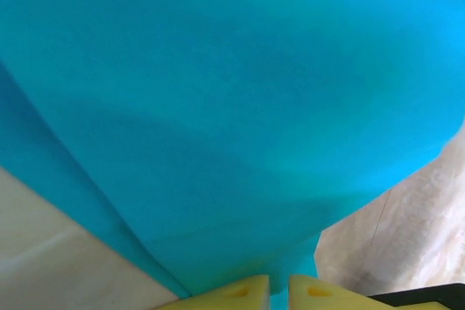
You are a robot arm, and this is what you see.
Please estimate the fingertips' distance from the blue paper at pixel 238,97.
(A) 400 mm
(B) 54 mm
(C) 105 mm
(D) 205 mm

(B)

